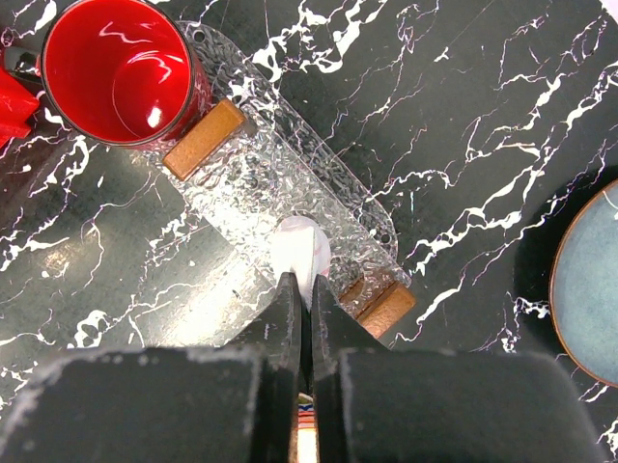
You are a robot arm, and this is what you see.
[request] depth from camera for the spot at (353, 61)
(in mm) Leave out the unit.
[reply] 318
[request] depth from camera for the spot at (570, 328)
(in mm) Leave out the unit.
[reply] 350
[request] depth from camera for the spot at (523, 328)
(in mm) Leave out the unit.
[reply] 367
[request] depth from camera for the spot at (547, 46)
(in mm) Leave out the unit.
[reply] 329
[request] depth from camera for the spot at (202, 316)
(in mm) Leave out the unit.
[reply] 341
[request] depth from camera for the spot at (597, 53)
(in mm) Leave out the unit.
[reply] 333
